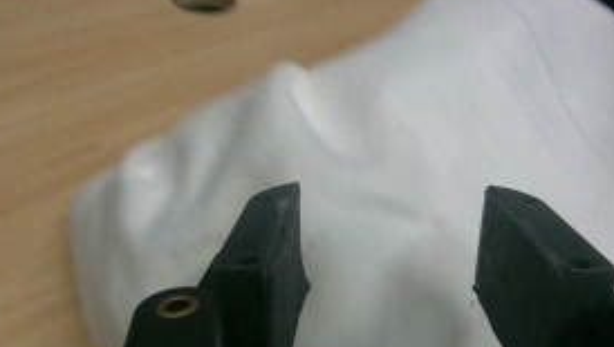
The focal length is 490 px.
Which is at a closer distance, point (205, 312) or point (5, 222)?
point (205, 312)

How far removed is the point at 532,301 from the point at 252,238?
4.9cm

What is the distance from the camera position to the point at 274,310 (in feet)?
0.252

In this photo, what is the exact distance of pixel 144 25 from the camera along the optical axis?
0.353 m

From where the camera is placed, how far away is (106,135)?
270 mm

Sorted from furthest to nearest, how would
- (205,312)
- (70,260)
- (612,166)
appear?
(612,166), (70,260), (205,312)

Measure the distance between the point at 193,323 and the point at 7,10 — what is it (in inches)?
14.04

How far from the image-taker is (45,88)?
0.292 metres

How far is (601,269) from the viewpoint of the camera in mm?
69

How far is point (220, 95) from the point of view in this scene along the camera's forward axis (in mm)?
306

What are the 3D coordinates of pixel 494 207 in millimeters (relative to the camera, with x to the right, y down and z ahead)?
(39, 7, 98)

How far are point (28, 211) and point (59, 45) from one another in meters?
0.139

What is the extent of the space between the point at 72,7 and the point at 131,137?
14.4 centimetres

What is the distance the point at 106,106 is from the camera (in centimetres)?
28.7

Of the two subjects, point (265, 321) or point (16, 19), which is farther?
point (16, 19)

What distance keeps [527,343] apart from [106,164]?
226 mm

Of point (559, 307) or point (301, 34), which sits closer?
point (559, 307)

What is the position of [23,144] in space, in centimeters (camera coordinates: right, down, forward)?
(-14.3, -1.4, 25.9)

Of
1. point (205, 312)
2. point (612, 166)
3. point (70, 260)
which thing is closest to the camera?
point (205, 312)

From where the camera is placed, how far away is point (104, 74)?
308mm

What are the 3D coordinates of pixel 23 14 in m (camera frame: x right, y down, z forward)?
(-0.187, -0.105, 0.345)

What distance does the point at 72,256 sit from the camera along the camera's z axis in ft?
0.697

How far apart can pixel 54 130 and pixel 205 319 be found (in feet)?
0.779
